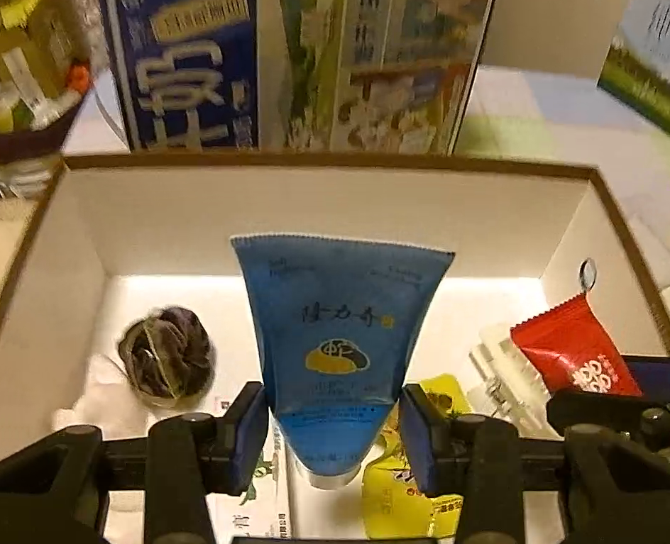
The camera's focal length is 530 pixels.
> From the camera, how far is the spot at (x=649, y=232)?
44.6 cm
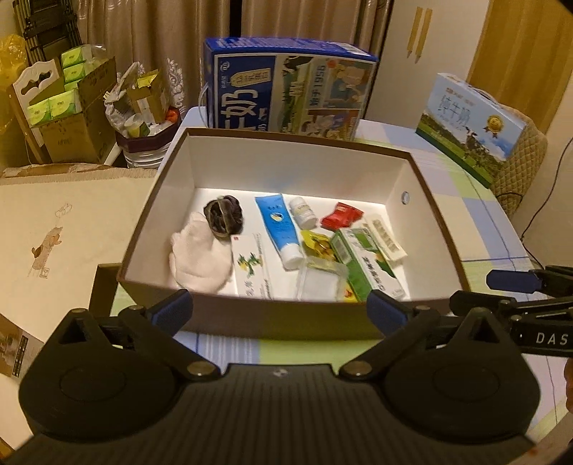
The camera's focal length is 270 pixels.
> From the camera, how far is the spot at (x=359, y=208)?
44.2 cm
